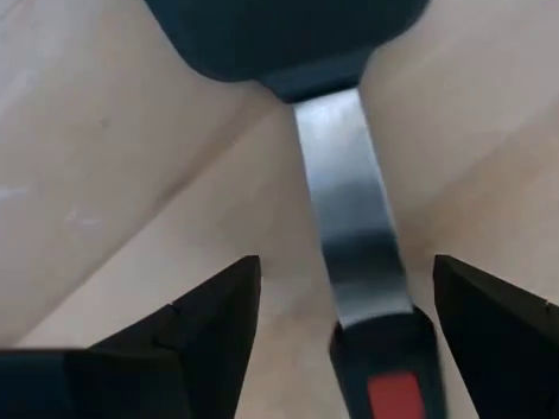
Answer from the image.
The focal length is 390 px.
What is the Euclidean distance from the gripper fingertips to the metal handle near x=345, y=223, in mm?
18 mm
